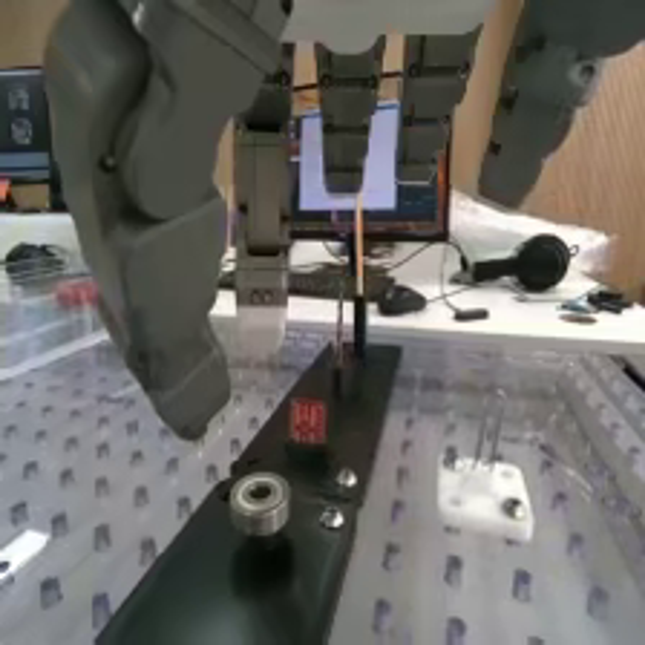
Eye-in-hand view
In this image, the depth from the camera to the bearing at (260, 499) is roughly 16 cm.
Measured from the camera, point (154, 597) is 13 cm away.
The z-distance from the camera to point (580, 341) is 60 cm.
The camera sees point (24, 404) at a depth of 28 cm.
